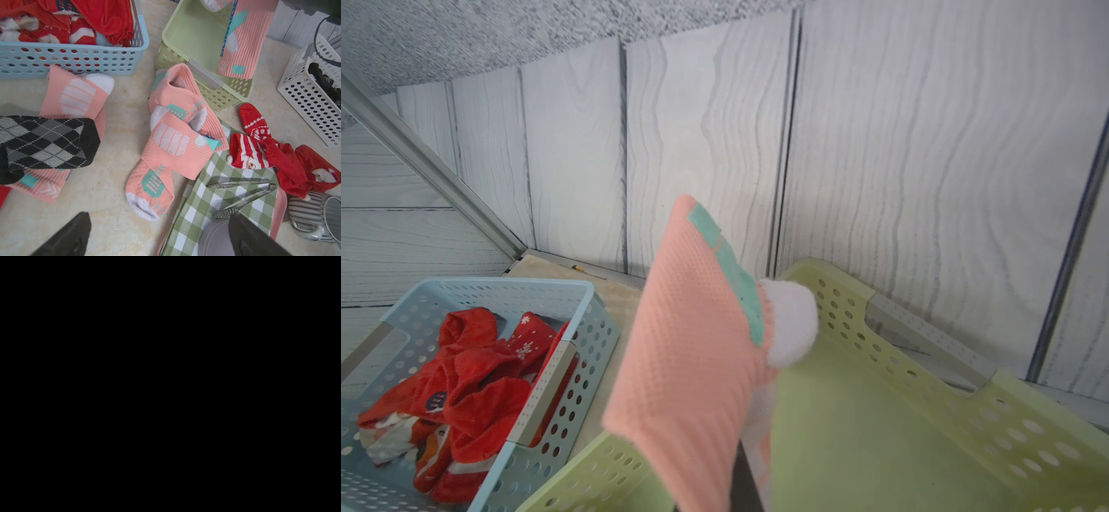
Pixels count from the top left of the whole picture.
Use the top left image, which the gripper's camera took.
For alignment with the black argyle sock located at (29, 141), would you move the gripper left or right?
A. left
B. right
A
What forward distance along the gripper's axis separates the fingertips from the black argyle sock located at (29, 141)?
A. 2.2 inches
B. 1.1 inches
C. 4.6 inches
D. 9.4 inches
C
